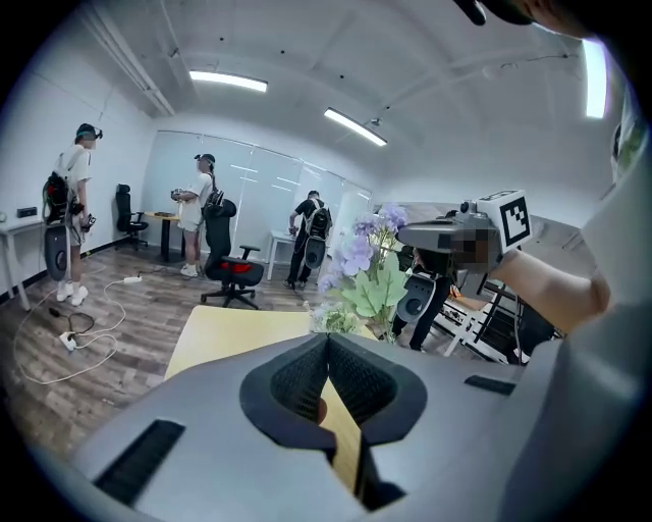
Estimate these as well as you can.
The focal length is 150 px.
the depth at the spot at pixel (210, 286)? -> Approximately 6.2 ft.
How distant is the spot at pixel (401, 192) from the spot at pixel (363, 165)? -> Approximately 4.5 ft.
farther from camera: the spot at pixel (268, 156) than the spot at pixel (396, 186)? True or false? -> False.
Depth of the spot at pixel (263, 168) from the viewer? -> Approximately 10.1 ft.
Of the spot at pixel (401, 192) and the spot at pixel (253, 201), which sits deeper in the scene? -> The spot at pixel (401, 192).
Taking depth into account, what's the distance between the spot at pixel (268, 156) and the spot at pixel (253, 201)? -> Approximately 3.7 ft.
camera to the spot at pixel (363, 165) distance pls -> Approximately 13.3 ft.
